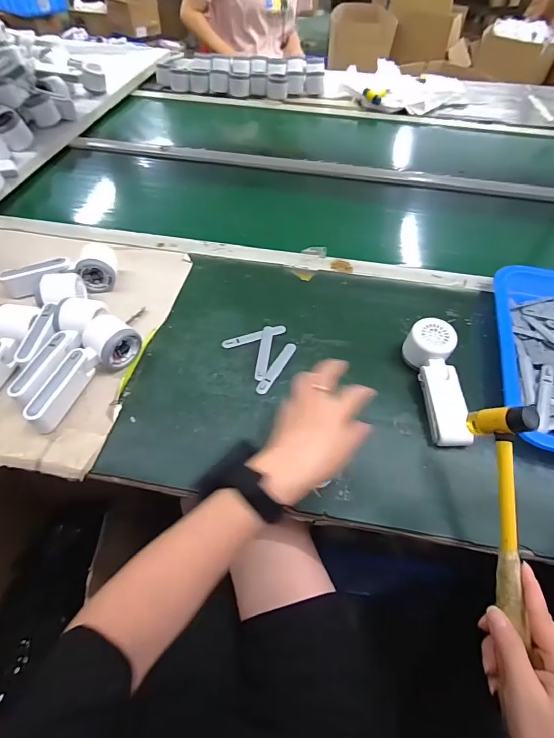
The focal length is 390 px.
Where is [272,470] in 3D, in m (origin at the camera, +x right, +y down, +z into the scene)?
(-0.004, 0.087, 0.335)

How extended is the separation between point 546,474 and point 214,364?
430 millimetres

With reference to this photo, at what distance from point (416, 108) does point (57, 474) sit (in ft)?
4.142

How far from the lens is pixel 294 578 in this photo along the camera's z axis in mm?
474

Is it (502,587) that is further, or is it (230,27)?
(230,27)

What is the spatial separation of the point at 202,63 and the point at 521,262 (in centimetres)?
130.3

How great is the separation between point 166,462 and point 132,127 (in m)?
1.206

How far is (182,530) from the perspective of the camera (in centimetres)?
33.2

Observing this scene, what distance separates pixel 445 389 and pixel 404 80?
3.908 feet

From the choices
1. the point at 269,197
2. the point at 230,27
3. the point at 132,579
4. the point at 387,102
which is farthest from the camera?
the point at 269,197

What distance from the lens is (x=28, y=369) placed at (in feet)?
1.558

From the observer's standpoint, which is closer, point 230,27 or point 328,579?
point 328,579

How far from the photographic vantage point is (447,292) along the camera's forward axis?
64.4cm

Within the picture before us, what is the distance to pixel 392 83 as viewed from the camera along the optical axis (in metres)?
1.175

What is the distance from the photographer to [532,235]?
135.2 centimetres

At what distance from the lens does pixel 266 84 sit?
45.16 inches

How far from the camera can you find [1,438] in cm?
47.2

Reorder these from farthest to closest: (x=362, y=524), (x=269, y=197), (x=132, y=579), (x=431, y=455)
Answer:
1. (x=269, y=197)
2. (x=431, y=455)
3. (x=362, y=524)
4. (x=132, y=579)

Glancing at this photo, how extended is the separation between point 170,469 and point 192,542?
0.133 meters

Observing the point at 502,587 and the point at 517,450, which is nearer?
the point at 502,587

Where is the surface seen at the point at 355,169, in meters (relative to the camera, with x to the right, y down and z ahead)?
(0.352, -0.897, 1.750)

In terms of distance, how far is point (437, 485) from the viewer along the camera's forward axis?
1.458ft

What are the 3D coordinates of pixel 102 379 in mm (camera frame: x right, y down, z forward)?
(-231, 14, 515)
